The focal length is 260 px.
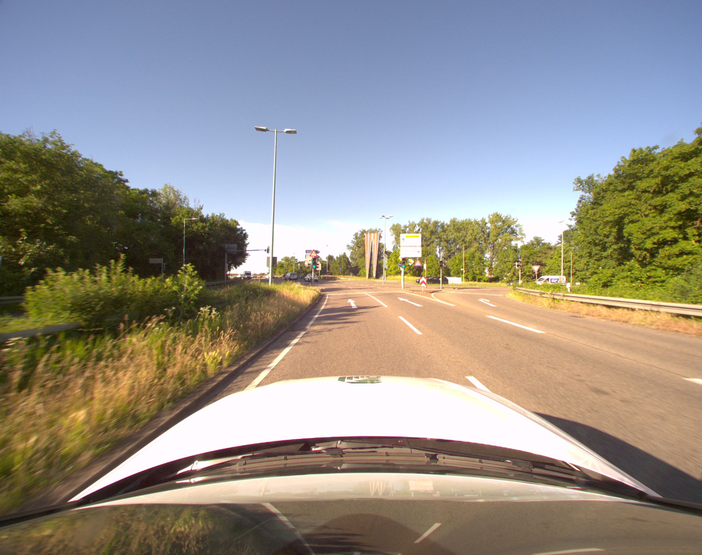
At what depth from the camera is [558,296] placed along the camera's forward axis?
12916mm

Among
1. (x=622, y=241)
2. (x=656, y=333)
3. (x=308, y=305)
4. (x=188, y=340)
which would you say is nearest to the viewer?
(x=188, y=340)

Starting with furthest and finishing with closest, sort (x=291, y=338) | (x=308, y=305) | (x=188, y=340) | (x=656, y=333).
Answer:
(x=308, y=305), (x=656, y=333), (x=291, y=338), (x=188, y=340)

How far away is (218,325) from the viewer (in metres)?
5.56

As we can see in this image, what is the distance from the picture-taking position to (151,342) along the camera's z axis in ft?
13.9

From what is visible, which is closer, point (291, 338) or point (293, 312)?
point (291, 338)

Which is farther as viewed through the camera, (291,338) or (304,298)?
(304,298)

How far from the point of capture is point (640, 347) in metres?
5.66

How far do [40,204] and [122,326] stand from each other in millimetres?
17942

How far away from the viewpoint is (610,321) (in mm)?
9258

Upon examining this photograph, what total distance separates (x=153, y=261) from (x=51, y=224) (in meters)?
8.40

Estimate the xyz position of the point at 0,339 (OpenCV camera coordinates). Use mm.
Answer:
(-4246, 745, 3141)

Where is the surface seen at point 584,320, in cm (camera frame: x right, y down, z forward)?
(804, 156, 925)

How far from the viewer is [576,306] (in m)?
11.1

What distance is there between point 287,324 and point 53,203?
18.3 metres

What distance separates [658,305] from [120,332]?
1400 centimetres

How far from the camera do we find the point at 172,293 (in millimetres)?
5749

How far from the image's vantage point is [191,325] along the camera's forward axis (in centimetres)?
516

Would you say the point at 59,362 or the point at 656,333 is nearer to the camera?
the point at 59,362

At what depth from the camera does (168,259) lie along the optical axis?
1085 inches

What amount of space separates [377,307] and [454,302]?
4.85m

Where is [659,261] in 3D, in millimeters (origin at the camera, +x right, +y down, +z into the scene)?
(19389, -920, 16800)

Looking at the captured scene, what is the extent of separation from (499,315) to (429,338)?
5.33 meters
